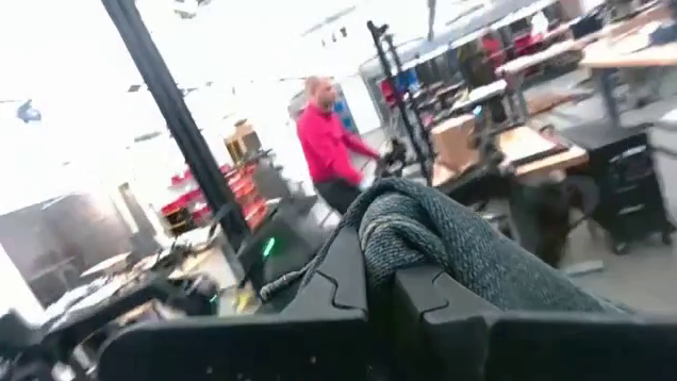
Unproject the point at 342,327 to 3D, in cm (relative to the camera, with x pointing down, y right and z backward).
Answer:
(1.4, 0.0, -3.6)

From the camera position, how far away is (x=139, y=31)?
0.46 m

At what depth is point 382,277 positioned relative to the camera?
0.275 ft

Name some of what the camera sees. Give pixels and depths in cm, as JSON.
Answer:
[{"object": "trousers", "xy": [425, 243], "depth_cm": 9.2}]

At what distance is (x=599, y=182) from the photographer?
6.340ft

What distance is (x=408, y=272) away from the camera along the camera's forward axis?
75 mm

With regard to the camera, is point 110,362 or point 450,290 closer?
point 110,362

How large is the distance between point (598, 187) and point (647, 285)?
0.55 meters

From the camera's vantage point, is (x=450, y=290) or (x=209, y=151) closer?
(x=450, y=290)

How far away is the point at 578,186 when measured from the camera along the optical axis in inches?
77.82

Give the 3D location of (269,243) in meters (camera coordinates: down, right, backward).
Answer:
(0.062, -0.081, -0.409)

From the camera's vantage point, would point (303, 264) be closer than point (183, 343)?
No

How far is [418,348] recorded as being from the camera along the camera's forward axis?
6.3 cm

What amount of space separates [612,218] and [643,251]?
26.1 cm

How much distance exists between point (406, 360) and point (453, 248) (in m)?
0.04

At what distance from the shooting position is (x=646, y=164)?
6.042 feet

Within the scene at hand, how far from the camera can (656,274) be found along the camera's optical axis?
1.81 metres

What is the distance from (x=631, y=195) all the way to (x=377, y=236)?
244.3cm
